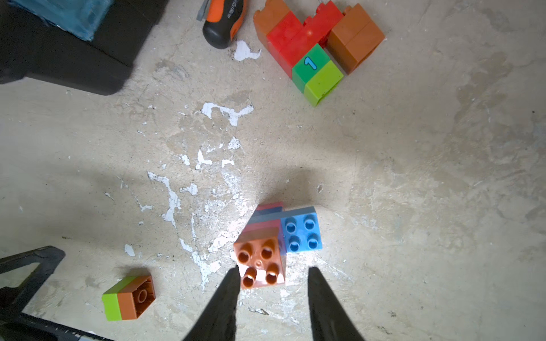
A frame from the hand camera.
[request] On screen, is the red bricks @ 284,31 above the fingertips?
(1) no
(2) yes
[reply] 2
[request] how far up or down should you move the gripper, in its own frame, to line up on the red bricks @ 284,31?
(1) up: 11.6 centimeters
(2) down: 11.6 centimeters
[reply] 1
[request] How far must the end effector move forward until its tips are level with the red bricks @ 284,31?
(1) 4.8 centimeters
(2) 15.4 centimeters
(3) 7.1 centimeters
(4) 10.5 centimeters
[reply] 2
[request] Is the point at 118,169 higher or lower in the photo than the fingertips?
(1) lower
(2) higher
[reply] 2
